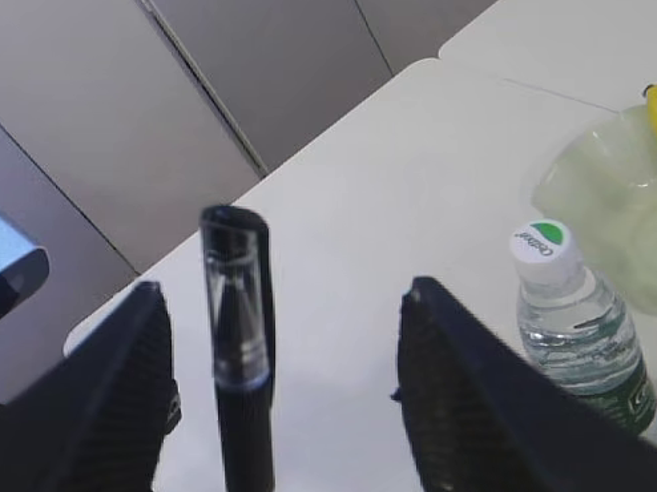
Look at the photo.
[INFO] the bottle cap at pixel (547, 258) L-R distance from jaws: 138 millimetres to the right
[INFO] lens-to-bottle cap at pixel (547, 258) distance: 332 millimetres
